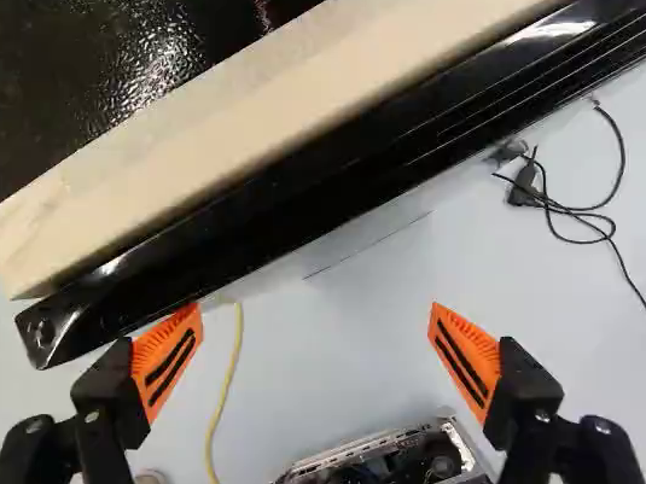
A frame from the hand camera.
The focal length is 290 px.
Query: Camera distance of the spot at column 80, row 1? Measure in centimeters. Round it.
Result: That's 15 centimeters.
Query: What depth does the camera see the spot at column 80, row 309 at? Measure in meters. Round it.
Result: The spot at column 80, row 309 sits about 0.14 meters away.
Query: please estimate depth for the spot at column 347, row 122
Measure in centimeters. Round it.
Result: Approximately 14 centimeters.
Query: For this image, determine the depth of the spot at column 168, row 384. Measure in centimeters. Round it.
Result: It's 14 centimeters away.
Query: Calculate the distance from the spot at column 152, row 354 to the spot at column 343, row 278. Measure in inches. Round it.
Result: Just about 31 inches.
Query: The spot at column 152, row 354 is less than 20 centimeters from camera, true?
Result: yes
